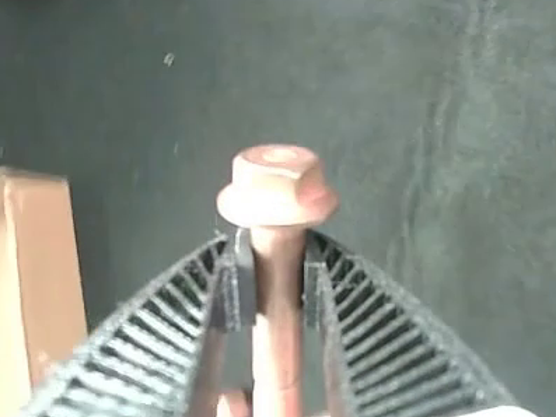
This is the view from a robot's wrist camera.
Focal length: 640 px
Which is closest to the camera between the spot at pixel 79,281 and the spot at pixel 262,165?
The spot at pixel 262,165.
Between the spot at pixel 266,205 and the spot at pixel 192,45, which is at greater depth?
The spot at pixel 192,45.
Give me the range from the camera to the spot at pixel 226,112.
~269 millimeters.
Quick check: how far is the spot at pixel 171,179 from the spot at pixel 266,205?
~159 millimeters.
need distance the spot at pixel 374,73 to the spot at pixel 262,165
~139 millimeters.
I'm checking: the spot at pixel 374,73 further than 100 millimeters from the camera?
Yes.
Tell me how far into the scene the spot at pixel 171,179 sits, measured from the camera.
~276 millimeters.
